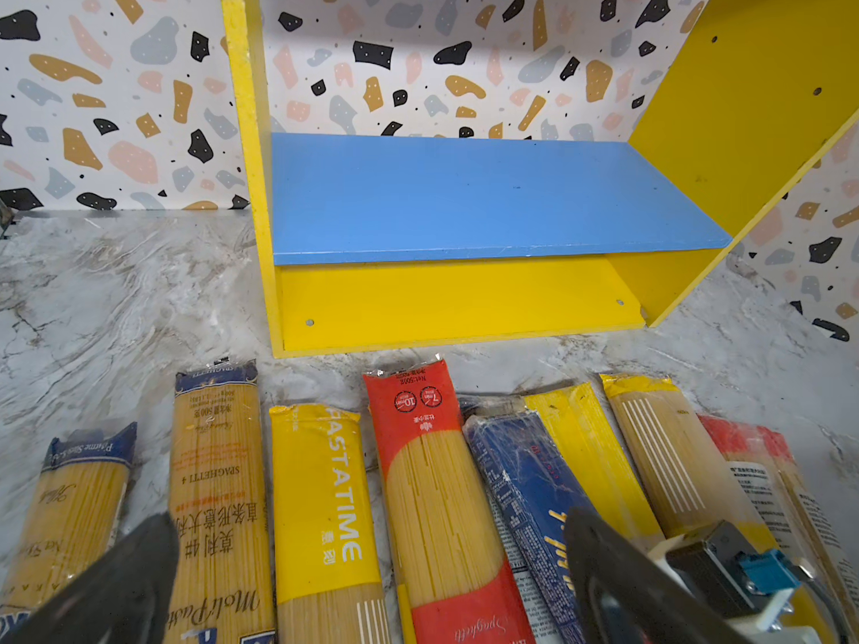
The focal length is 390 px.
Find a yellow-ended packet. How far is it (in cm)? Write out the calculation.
Position in the image: (329, 570)
Edge pixels: (274, 527), (372, 522)
Apparent size = sqrt((372 - 274)^2 + (527 - 522)^2) = 98 px
Physical size: about 7.9 cm
Depth = focal length * physical size / apparent size = 390 * 7.9 / 98 = 31.4 cm
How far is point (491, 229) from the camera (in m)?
0.383
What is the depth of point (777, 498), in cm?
36.6
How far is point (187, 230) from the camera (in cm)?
54.7
